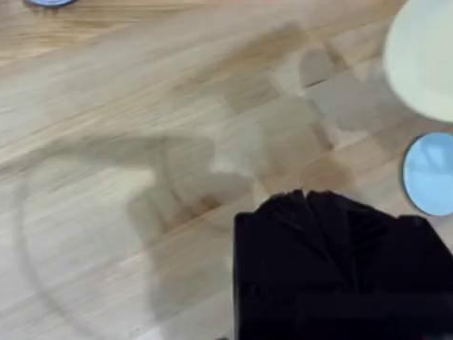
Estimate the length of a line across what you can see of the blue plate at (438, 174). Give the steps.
Physical size ≈ 11.5 cm
Edges: (437, 132), (437, 215)
Size in the image = 215 - 132 = 83 px
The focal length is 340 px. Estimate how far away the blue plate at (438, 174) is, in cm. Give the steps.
Depth = focal length * physical size / size in the image = 340 * 11.5 / 83 = 47.1 cm
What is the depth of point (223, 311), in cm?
40.2
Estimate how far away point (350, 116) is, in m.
0.451
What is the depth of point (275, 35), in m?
0.429
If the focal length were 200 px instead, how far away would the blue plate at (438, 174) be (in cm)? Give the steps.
Depth = focal length * physical size / size in the image = 200 * 11.5 / 83 = 27.7 cm
